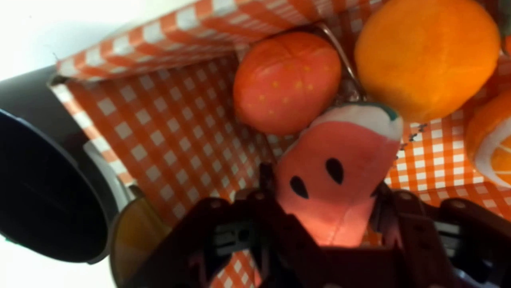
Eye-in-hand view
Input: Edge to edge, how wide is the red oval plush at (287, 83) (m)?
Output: 0.051 m.
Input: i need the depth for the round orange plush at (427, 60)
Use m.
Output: 0.116 m.
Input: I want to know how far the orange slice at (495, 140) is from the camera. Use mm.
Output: 132 mm.
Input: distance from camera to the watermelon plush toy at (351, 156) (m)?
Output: 0.123 m.
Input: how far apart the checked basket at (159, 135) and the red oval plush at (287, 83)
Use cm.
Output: 5.8 cm.
